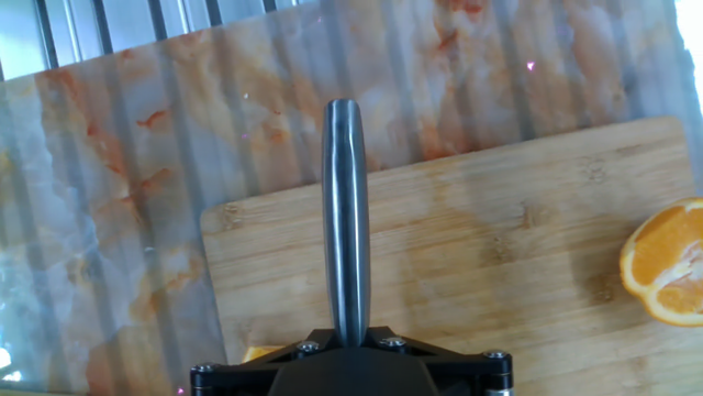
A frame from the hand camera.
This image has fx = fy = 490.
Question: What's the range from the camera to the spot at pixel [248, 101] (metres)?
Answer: 0.35

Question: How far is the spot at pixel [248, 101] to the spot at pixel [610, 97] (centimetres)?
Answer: 26

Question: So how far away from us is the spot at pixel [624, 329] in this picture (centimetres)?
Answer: 34

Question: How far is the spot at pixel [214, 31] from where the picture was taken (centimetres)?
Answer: 35

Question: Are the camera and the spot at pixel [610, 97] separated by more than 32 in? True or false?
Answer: False

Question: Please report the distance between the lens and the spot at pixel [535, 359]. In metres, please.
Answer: 0.34

